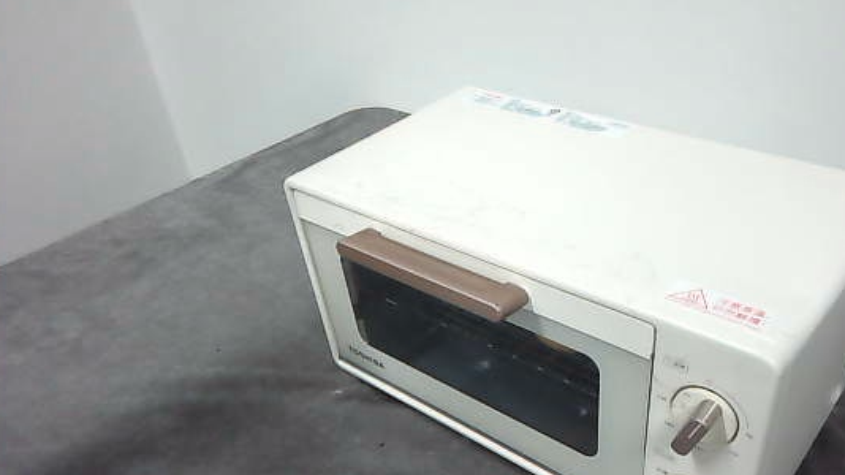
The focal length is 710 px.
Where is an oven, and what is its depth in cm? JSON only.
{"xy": [616, 292], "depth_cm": 37.9}
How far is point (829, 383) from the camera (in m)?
0.47
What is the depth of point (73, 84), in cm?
135.5
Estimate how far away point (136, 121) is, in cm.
148.1
